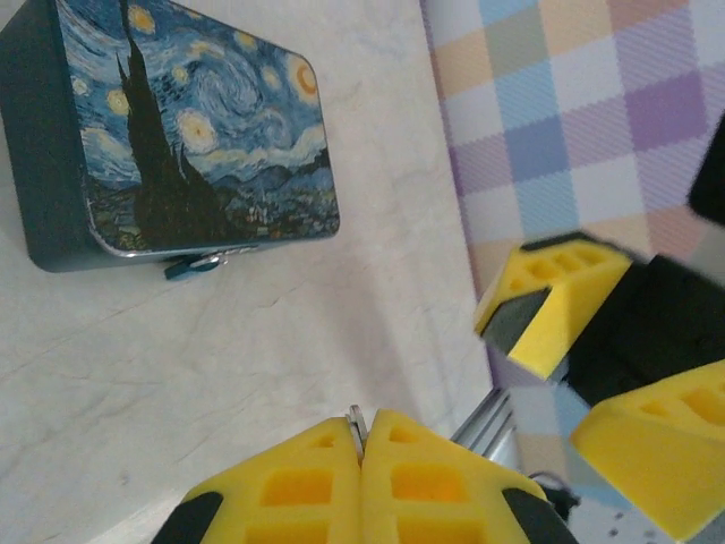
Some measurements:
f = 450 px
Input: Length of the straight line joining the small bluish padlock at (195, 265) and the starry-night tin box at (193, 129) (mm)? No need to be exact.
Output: 83
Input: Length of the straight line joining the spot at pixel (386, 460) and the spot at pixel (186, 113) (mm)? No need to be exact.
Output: 209
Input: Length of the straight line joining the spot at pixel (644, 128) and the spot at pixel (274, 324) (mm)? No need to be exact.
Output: 608
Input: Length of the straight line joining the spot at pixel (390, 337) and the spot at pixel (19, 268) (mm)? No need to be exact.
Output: 353
